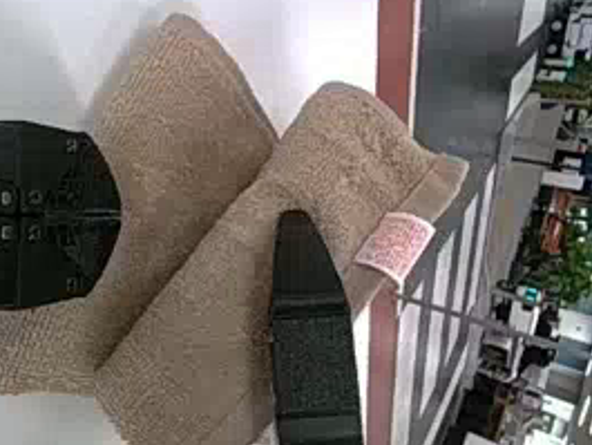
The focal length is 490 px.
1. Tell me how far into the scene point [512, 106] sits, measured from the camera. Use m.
6.61 m
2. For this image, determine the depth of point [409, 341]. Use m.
4.45 m
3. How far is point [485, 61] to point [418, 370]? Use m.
3.14 m
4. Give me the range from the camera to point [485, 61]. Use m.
4.70 m
